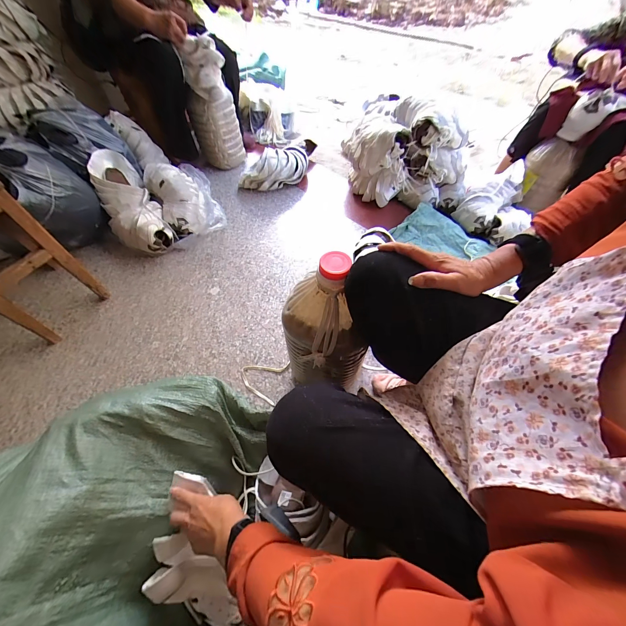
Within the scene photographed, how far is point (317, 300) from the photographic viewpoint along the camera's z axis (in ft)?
1.643

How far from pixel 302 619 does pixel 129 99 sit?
200.5 centimetres

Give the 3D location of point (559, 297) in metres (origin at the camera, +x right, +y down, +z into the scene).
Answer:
(0.218, -0.014, 0.241)

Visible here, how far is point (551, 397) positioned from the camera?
0.189 metres

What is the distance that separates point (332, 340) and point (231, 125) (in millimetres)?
1304

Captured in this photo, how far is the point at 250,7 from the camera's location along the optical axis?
3.380ft

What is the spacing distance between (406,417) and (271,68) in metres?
2.412

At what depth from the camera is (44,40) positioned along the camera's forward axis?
1.135 meters

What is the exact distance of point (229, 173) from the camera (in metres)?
1.403

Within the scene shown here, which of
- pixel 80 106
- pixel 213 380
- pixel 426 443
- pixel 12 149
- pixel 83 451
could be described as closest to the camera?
pixel 426 443

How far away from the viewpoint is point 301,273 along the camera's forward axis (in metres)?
1.015

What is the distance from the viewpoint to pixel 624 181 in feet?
1.056

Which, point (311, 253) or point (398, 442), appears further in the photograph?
point (311, 253)

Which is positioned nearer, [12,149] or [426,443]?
[426,443]

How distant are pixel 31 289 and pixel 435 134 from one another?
1.592m

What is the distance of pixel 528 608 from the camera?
13.4cm

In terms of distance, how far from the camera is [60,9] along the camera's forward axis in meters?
1.204

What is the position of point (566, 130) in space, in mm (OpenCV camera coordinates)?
(979, -704, 1054)

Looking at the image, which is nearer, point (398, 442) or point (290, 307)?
point (398, 442)

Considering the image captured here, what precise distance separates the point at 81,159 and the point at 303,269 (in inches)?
35.33

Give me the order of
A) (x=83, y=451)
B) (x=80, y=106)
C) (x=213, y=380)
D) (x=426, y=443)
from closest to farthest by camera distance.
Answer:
1. (x=426, y=443)
2. (x=83, y=451)
3. (x=213, y=380)
4. (x=80, y=106)

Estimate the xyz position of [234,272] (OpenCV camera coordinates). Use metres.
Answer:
(-0.292, -0.150, 1.010)

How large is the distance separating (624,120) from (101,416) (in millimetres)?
1767
